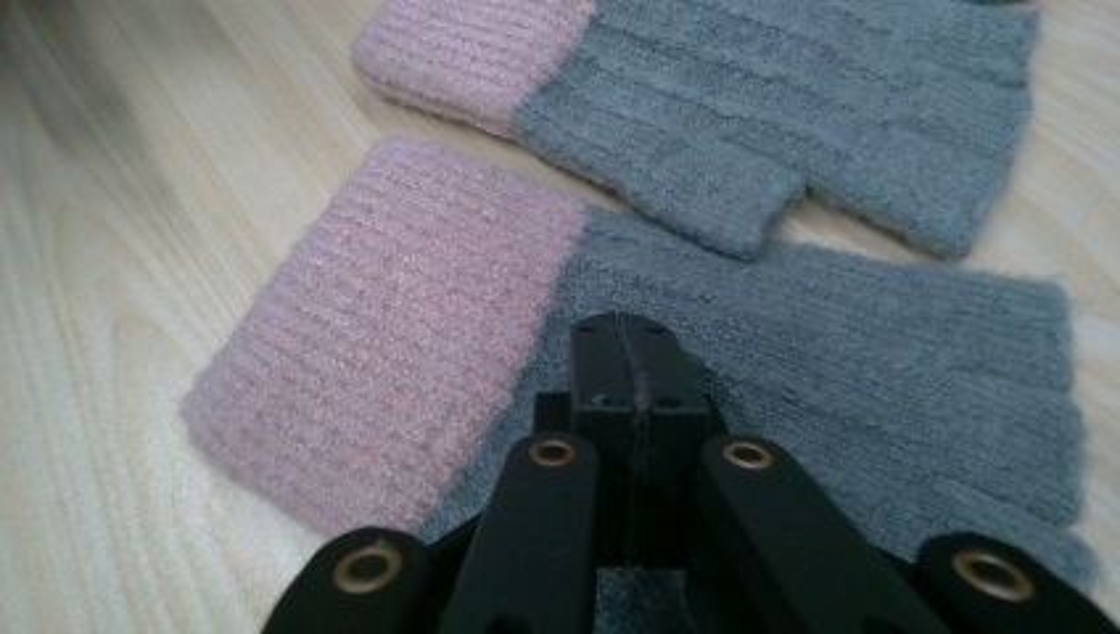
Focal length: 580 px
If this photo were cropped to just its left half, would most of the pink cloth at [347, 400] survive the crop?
yes
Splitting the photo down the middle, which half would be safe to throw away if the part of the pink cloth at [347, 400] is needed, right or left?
right
